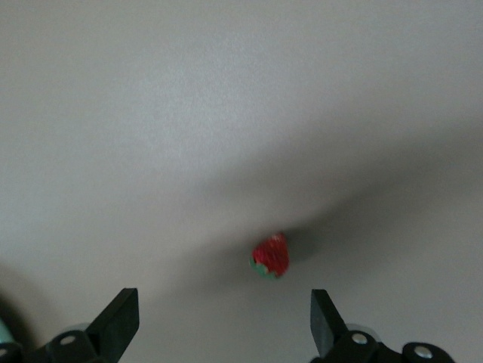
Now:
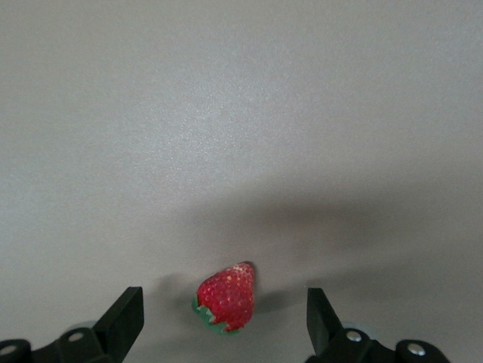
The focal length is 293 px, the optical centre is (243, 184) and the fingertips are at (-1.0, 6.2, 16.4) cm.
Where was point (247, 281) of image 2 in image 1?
[284, 245]
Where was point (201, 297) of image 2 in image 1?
[256, 259]
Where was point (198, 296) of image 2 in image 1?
[254, 258]
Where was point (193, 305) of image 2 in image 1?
[252, 264]
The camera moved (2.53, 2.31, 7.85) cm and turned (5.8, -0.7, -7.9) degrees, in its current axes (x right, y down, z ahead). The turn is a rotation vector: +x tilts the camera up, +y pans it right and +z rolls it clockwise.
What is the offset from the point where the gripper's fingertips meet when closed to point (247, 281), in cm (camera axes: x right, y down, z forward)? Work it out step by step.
Match in image 1: (284, 245)
Lens distortion: small
Corrected for the turn = (284, 245) rotated by (-5.8, 0.7, 7.9) degrees = (278, 282)
Parallax in x = 278 - 247 = 31 px
Pixels from centre = 278 - 243 = 35 px
Depth = (focal length * move right - pixels from centre * move ahead) / parallax = (293 * 2.53 - 35 * 7.85) / 31 = (741.29 - 274.75) / 31 = 466.54 / 31 = 15.0 cm
Right of the camera = (x - centre x) * depth / focal length = (247 - 243) * 15.0 / 293 = 0.2 cm
Down from the camera = (y - centre y) * depth / focal length = (281 - 184) * 15.0 / 293 = 5.0 cm
From the fingertips = (right, down, depth) - fingertips = (0.2, 5.0, 15.0) - (-1.0, 6.2, 16.4) = (1.2, -1.2, -1.4) cm
If I closed now, would that point be between the fingertips? maybe
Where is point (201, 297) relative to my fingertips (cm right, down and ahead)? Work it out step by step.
Match in image 1: (256, 259)
Lens distortion: small
Corrected for the turn = (256, 259) rotated by (-5.8, 0.7, 7.9) degrees = (247, 293)
Parallax in x = 247 - 201 = 46 px
Pixels from centre = 247 - 243 = 4 px
Depth = (focal length * move right - pixels from centre * move ahead) / parallax = (293 * 2.53 - 4 * 7.85) / 46 = (741.29 - 31.4) / 46 = 709.89 / 46 = 15.4 cm
Right of the camera = (x - centre x) * depth / focal length = (201 - 243) * 15.4 / 293 = -2.2 cm
Down from the camera = (y - centre y) * depth / focal length = (297 - 184) * 15.4 / 293 = 5.9 cm
From the fingertips = (right, down, depth) - fingertips = (-2.2, 5.9, 15.4) - (-1.0, 6.2, 16.4) = (-1.2, -0.3, -1.0) cm
If I closed now, would that point be between the fingertips? yes
